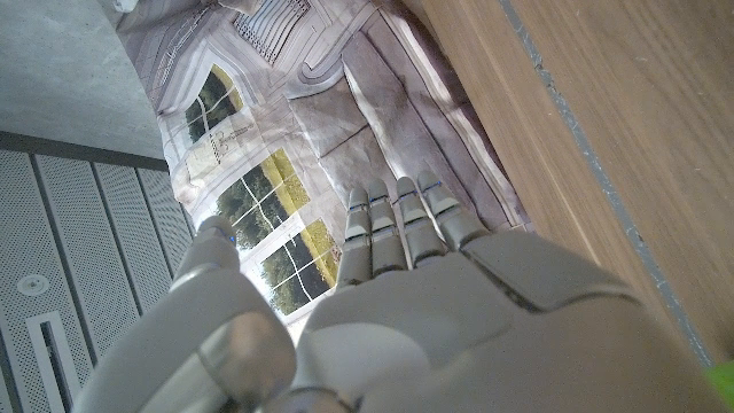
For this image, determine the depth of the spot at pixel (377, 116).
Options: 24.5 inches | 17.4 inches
24.5 inches
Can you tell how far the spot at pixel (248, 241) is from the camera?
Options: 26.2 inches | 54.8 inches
26.2 inches
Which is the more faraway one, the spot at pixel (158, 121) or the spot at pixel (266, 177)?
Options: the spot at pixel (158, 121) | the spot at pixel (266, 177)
the spot at pixel (158, 121)
